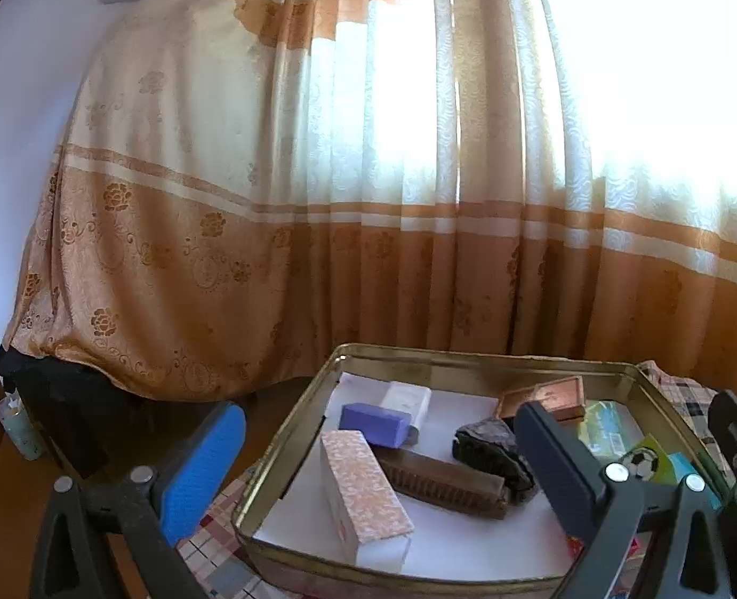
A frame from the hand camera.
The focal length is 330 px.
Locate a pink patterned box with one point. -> 366,495
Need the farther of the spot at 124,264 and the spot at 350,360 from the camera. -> spot at 124,264
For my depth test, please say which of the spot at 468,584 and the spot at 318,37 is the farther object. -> spot at 318,37
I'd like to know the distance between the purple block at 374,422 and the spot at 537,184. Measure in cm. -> 52.8
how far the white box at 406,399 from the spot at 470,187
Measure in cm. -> 51.1
